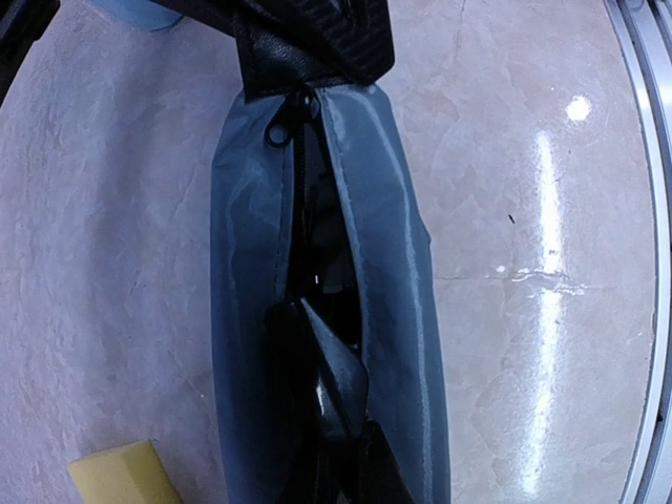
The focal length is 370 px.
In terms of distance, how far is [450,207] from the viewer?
178 mm

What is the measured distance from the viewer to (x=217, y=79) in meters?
0.218

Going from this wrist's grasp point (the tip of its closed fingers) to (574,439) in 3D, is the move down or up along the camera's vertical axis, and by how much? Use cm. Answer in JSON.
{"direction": "down", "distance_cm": 4.8}

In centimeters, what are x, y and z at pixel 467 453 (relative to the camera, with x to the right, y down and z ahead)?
(6.8, 10.4, 16.5)

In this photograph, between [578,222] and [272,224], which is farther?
[578,222]

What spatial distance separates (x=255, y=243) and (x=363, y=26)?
0.220 ft

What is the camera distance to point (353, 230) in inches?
4.00

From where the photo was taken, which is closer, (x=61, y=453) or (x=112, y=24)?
(x=61, y=453)

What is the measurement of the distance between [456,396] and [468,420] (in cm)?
1.5

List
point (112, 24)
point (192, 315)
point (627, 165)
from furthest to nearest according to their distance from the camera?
point (112, 24) > point (192, 315) > point (627, 165)

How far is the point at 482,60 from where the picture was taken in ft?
0.584

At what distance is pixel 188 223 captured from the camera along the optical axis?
0.213m

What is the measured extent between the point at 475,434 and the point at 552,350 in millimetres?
58

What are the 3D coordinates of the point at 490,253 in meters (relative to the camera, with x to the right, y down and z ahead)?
(0.075, 0.000, 0.171)

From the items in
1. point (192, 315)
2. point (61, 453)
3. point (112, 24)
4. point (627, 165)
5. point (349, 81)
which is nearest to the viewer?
point (349, 81)

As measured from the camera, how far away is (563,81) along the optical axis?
6.53 inches

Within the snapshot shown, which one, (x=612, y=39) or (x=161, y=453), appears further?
(x=161, y=453)

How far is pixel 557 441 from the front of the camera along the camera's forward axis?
0.504 feet

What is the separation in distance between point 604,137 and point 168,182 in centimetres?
26.2

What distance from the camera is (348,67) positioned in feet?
0.301

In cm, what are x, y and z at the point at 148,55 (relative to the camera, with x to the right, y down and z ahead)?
(-14.9, -15.6, 23.8)

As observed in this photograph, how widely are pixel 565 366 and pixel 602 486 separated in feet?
0.276

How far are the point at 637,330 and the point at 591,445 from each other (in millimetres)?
67

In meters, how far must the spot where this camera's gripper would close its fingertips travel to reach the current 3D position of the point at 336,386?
0.024

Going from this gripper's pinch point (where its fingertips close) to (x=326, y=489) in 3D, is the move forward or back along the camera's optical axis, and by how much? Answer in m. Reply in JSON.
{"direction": "back", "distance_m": 0.027}

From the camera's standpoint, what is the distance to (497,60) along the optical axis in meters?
0.176

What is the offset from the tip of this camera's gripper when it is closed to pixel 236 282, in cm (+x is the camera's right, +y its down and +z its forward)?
(-3.0, -4.2, 0.8)
